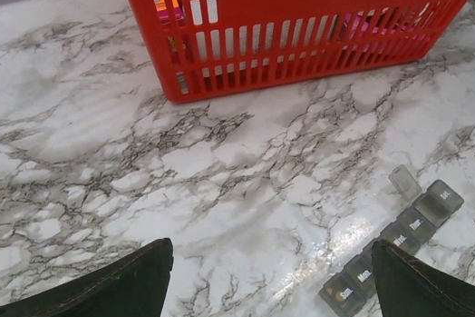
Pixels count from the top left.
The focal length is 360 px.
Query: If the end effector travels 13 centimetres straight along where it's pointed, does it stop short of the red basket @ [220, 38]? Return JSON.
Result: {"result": true}
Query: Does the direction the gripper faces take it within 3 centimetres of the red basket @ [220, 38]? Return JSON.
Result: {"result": false}
